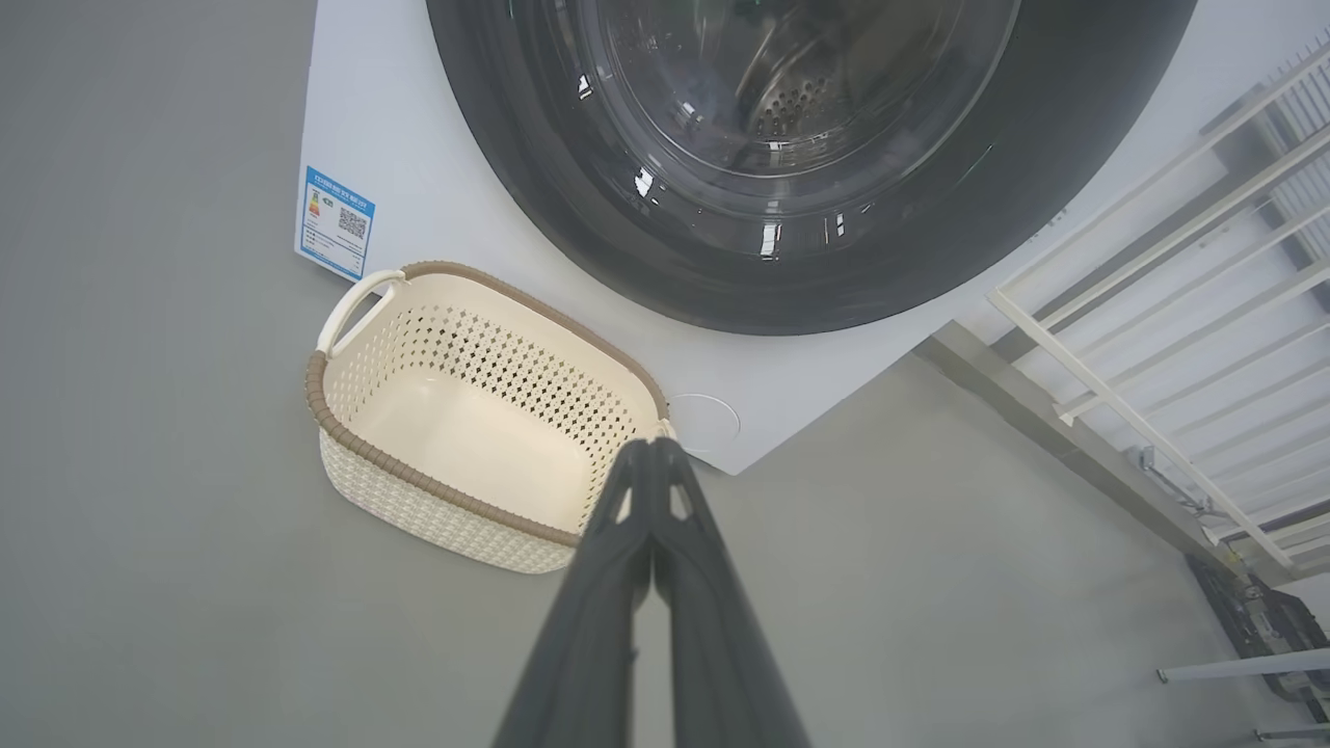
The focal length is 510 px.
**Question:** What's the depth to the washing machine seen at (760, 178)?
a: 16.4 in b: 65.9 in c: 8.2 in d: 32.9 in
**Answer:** a

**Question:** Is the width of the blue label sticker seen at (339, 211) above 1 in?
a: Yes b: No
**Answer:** a

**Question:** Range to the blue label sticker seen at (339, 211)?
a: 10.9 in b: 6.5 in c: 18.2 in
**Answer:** c

